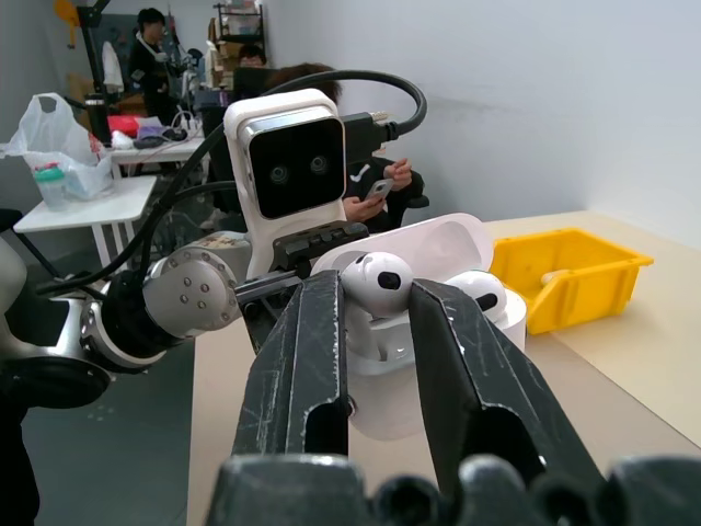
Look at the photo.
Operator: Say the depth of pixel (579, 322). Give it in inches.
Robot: Pixel (579, 322) appears at a camera distance of 19.3 inches.
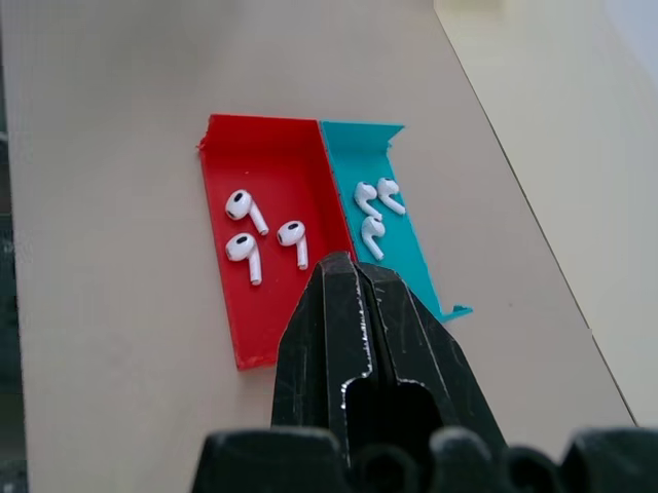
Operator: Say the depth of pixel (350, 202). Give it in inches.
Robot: Pixel (350, 202) appears at a camera distance of 11.4 inches.
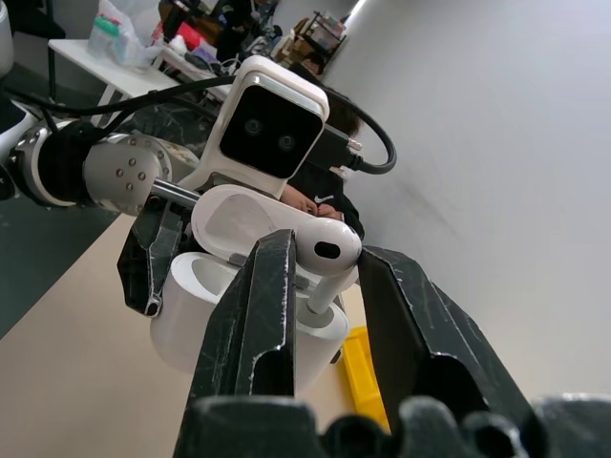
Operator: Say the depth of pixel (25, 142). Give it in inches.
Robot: Pixel (25, 142) appears at a camera distance of 11.0 inches.
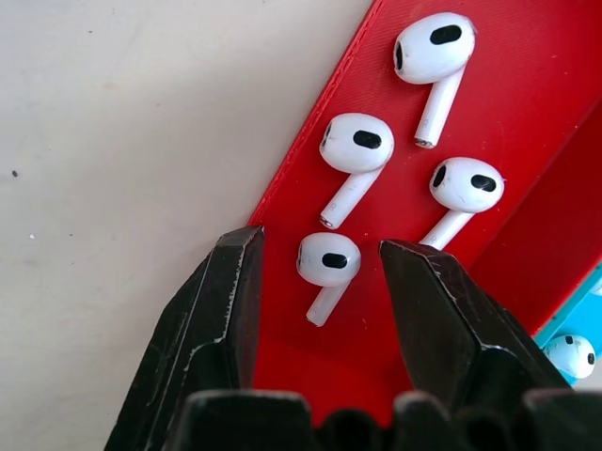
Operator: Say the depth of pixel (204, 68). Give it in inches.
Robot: Pixel (204, 68) appears at a camera distance of 3.6 inches.
